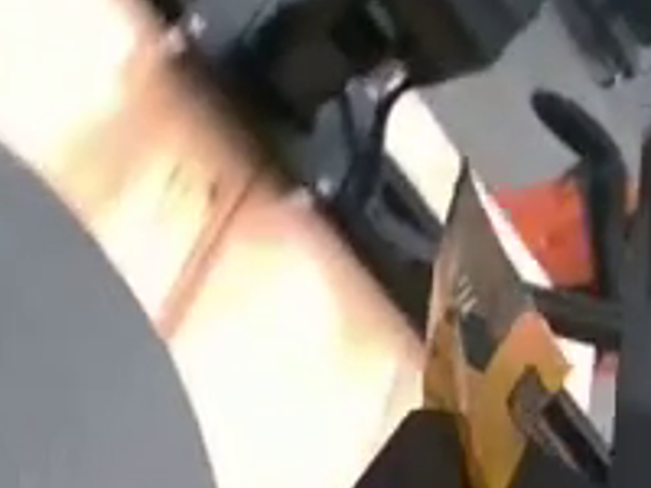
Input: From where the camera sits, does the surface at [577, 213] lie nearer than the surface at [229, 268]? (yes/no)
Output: No
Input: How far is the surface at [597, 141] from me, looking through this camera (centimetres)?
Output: 235.4
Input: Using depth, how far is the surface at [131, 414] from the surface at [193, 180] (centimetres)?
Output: 13.8
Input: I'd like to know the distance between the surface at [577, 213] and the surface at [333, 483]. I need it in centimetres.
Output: 175.9
